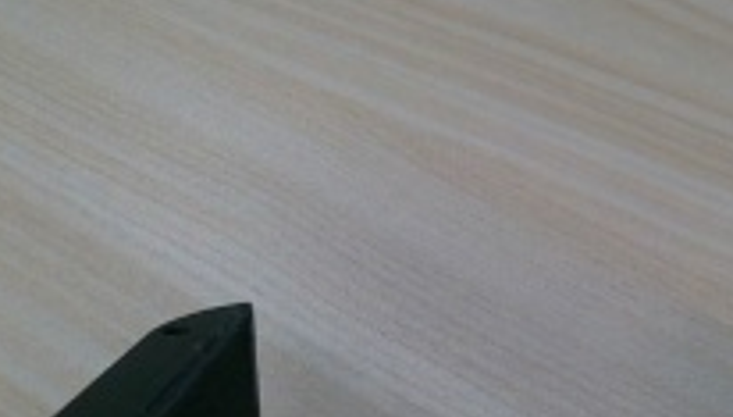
How far away does the spot at (233, 215) sit from the point where this was shot, in centimeters? Just the number.
Answer:
15.0
I want to know how far the spot at (190, 393) is from the camera. (Unit: centimeters) Just the number.
Answer:
7.5
Looking at this photo, what's the depth of the spot at (731, 33), in centimeters? Just the number.
Answer:
17.5
Say how far the spot at (332, 126) is from the spot at (578, 354). (Unit: centimeters) Just the number.
Answer:
6.8
depth of the spot at (578, 354)
(Unit: centimeters) Just the number.
Answer:
12.9
Which of the two, the spot at (332, 126) or the spot at (332, 383), is further from the camera?
Answer:
spot at (332, 126)
What's the camera depth reading for the spot at (414, 358), in centimeters? Just the number.
Answer:
13.1
